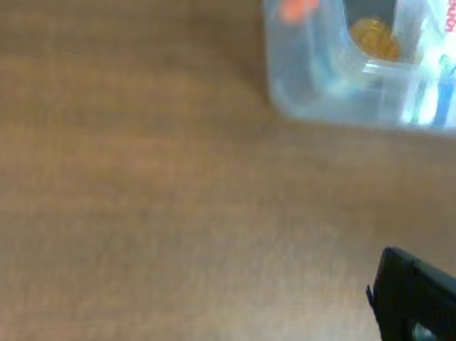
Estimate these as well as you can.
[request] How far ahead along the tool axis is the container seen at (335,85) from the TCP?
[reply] 0.167 metres
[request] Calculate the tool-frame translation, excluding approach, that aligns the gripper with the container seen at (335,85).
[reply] right 0.098 metres, down 0.021 metres
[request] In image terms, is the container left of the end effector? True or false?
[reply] false
